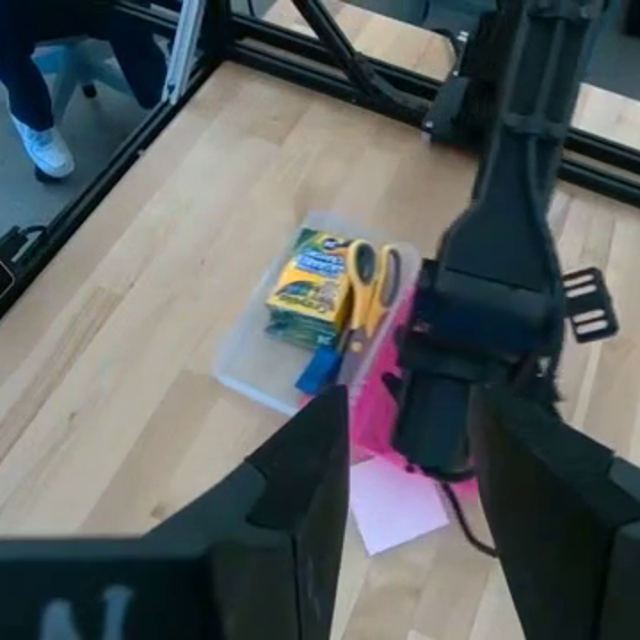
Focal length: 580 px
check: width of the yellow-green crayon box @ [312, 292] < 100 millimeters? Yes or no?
yes
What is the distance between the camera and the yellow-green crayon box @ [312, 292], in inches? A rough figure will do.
22
